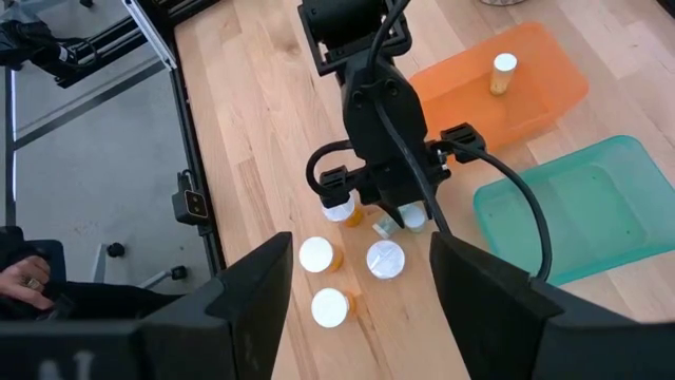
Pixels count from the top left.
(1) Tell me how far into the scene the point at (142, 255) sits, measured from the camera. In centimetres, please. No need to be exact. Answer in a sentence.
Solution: The distance from the camera to the point at (142, 255) is 156 cm.
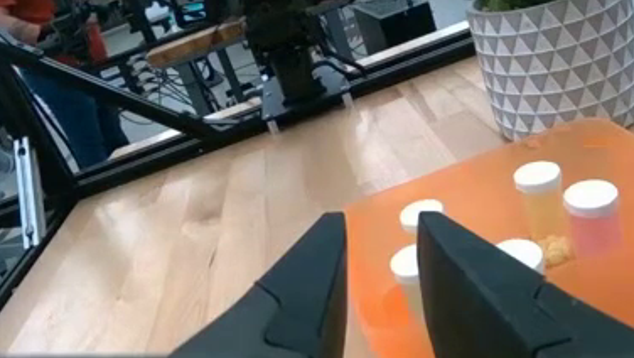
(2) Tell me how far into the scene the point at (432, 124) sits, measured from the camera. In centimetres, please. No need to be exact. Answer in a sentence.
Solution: The distance from the camera to the point at (432, 124) is 59 cm.
